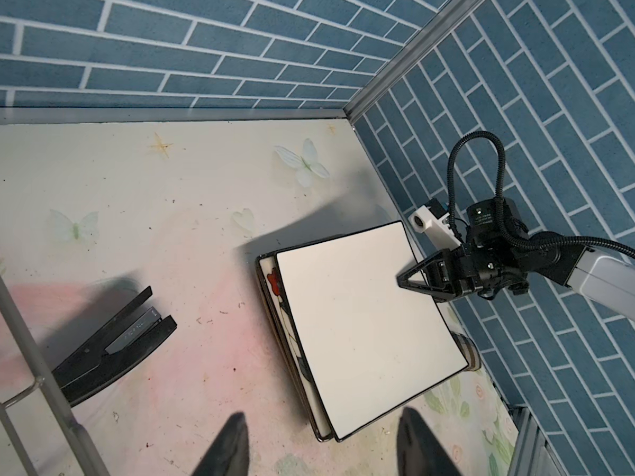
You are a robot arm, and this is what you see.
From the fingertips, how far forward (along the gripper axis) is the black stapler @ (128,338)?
around 6.8 inches

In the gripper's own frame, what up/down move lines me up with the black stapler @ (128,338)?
down by 5.8 inches

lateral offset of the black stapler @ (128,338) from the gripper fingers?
left by 6.8 inches

